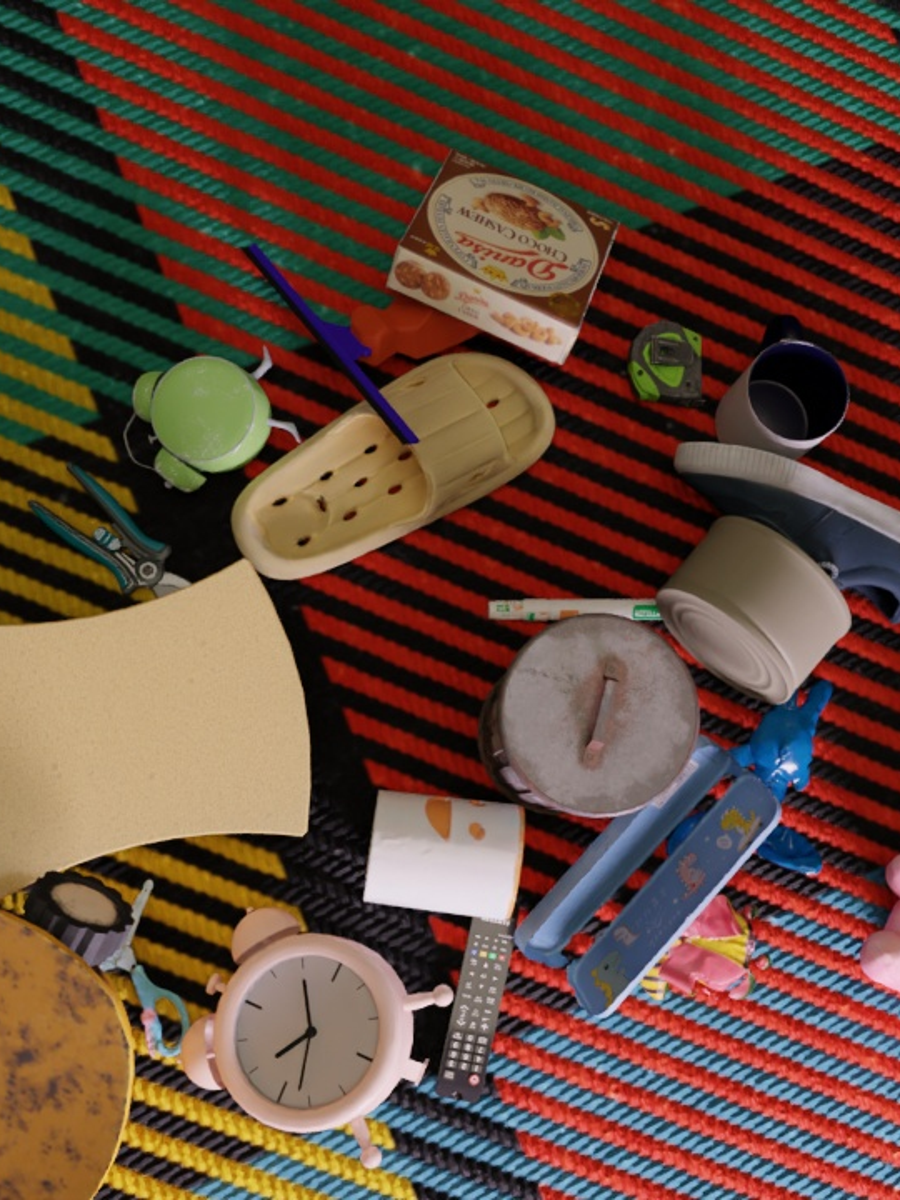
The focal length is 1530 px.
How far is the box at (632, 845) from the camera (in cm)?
108.6
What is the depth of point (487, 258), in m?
1.133
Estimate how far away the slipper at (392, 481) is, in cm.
113.3
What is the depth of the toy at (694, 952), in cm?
113.3
